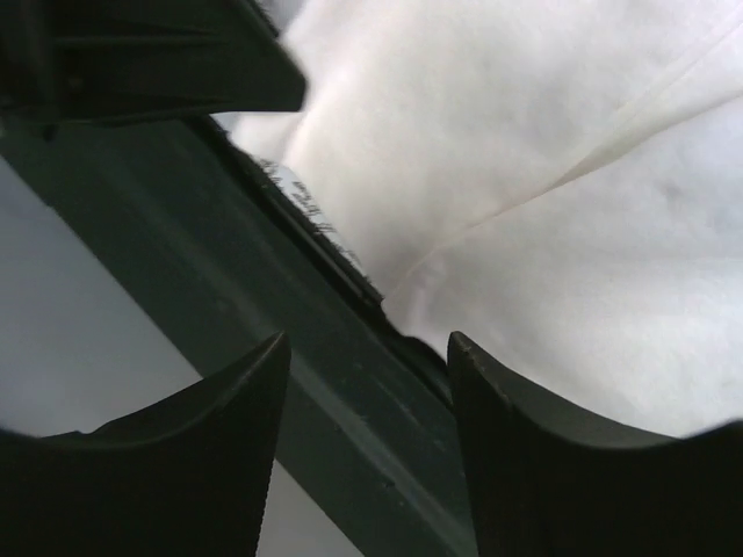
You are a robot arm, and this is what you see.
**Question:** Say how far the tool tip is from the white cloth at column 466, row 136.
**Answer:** roughly 7.8cm

